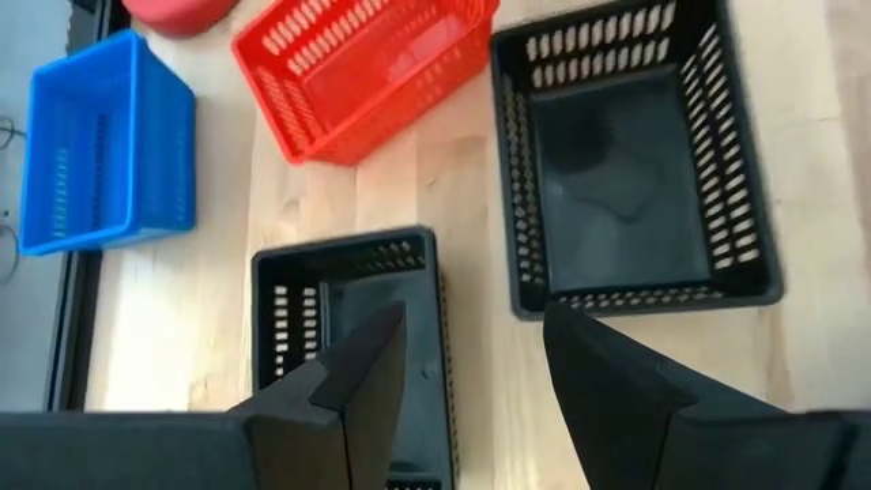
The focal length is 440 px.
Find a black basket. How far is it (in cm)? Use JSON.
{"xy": [640, 229], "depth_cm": 23.9}
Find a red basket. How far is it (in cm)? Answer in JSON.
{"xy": [351, 63], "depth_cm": 32.1}
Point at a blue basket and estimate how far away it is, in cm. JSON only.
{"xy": [110, 189], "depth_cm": 38.2}
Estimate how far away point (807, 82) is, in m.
0.223
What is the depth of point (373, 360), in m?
0.074
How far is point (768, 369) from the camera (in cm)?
21.1
